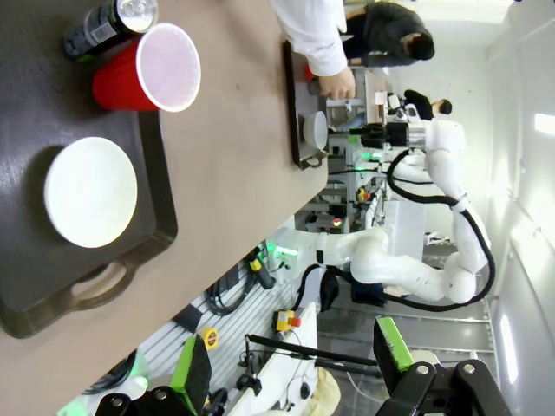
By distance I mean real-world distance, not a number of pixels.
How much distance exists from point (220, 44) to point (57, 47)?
39.1cm

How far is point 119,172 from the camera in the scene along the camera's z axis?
33.3 centimetres

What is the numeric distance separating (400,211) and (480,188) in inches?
125.59

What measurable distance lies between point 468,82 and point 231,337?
5.80 metres

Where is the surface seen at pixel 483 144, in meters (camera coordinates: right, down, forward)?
(3.876, -1.285, 4.723)

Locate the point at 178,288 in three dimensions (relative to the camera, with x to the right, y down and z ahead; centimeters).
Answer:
(-17.3, 13.8, 56.3)

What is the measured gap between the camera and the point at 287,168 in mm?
1048

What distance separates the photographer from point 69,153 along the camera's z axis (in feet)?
0.89

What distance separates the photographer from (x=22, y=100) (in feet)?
0.80

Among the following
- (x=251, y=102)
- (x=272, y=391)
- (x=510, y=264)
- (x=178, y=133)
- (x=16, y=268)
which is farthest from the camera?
(x=510, y=264)

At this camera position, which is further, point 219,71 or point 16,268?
point 219,71

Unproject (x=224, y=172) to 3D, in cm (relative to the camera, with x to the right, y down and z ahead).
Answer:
(-10.2, -9.4, 68.4)

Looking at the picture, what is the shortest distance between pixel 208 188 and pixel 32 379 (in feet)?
1.57

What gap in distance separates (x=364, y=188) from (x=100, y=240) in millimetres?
2897

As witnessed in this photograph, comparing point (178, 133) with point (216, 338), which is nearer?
point (178, 133)

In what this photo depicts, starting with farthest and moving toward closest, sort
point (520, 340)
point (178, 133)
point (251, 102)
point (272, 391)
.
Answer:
1. point (520, 340)
2. point (272, 391)
3. point (251, 102)
4. point (178, 133)

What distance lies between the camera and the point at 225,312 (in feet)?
3.04

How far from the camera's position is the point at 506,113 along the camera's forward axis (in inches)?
154.72

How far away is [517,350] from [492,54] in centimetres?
480.0

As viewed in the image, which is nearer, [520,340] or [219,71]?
[219,71]

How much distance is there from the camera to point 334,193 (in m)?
3.07

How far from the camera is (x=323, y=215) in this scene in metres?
3.09

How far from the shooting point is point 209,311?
888 mm
